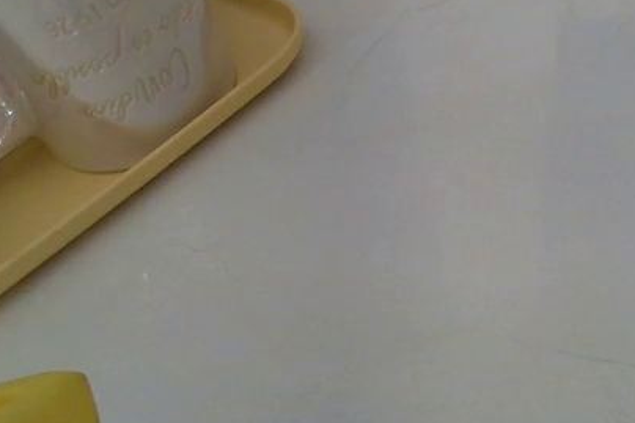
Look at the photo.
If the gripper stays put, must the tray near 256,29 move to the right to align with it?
yes
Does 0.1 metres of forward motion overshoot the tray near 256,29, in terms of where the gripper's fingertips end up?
no
